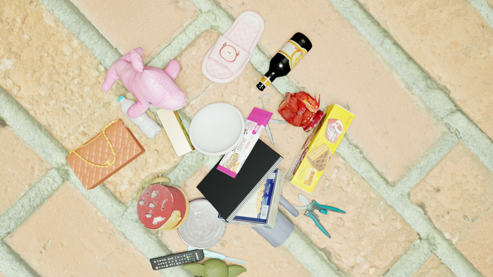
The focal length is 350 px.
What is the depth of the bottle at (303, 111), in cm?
93.0
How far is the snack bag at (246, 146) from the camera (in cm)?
92.0
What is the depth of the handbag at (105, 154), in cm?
92.1
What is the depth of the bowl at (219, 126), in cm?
93.0
